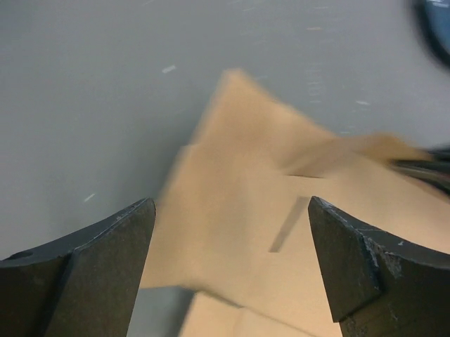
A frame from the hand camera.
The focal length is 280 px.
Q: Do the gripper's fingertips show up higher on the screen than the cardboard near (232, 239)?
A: Yes.
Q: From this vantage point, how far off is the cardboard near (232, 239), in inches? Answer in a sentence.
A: The camera sees the cardboard near (232, 239) at a depth of 10.1 inches.
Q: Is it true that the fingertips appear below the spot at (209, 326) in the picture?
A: No.
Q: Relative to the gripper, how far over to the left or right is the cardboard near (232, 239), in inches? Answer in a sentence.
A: Centering the tool tip on the cardboard near (232, 239) calls for a sideways translation of 0.1 inches to the right.
